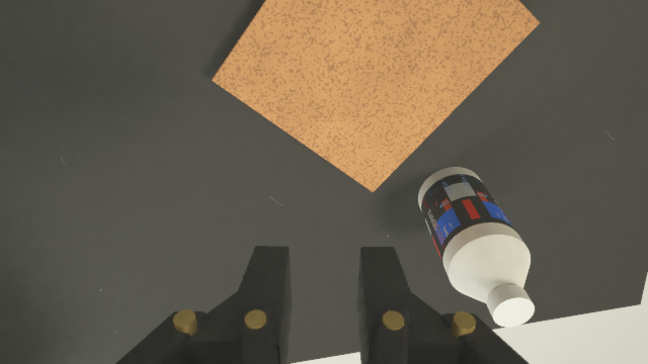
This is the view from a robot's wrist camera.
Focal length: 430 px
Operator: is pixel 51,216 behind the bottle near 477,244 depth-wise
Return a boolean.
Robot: true
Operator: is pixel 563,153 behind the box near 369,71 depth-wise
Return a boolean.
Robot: true
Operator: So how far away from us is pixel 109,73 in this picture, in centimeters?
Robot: I'd estimate 38 centimeters.
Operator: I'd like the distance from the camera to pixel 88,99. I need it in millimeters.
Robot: Somewhere near 392 millimeters.
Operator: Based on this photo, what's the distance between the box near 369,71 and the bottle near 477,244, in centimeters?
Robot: It's about 16 centimeters.
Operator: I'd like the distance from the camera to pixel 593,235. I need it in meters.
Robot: Its depth is about 0.49 meters.
